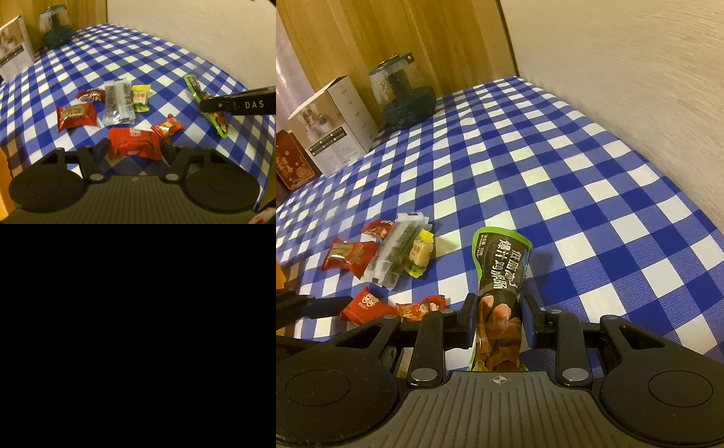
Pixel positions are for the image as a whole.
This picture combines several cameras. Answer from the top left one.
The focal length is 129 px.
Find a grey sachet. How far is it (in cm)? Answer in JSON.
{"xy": [118, 101], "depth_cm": 18.8}
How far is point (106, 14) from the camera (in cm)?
52.0
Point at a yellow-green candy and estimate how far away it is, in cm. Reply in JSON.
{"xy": [140, 97], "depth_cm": 20.3}
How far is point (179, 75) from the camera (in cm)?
27.1
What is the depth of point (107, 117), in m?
0.180
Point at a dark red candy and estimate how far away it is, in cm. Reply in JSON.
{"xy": [91, 95], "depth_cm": 20.9}
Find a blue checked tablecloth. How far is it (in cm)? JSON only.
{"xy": [121, 51], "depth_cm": 33.4}
